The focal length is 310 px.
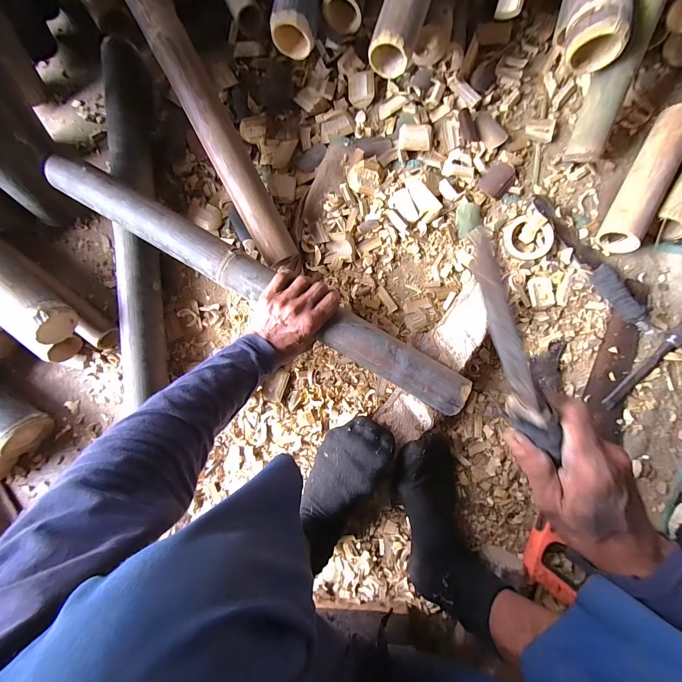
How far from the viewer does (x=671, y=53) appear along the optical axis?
507mm

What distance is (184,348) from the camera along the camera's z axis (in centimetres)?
53.9

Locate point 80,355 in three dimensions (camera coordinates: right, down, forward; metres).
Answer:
(-0.453, 0.026, 0.542)

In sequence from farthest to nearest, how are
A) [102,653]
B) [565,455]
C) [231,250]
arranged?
[231,250] > [565,455] > [102,653]

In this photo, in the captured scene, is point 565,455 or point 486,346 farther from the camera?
point 486,346

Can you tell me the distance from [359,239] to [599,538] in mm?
463

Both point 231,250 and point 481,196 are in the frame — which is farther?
point 481,196

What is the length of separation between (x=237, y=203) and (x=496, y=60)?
496mm

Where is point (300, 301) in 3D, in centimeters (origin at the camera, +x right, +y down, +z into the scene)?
(-5.3, -5.1, 41.0)

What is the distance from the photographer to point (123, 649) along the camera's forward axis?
106 millimetres

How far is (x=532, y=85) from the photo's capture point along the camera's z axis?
1.729ft

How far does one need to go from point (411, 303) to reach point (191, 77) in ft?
1.504

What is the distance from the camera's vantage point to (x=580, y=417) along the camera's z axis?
0.239 meters

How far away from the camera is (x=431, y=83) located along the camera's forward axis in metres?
0.529

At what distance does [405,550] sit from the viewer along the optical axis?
50.7cm

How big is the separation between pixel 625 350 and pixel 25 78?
42.54 inches

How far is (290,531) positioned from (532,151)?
0.659 m

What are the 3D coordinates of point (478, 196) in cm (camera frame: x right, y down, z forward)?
(22.9, -24.0, 51.7)

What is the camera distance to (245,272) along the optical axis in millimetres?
434

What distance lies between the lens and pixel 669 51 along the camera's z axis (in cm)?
50.6

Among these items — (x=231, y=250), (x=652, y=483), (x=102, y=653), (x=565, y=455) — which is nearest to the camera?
(x=102, y=653)

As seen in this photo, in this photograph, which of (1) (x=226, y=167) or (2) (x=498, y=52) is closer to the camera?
(1) (x=226, y=167)

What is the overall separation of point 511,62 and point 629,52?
0.164 m
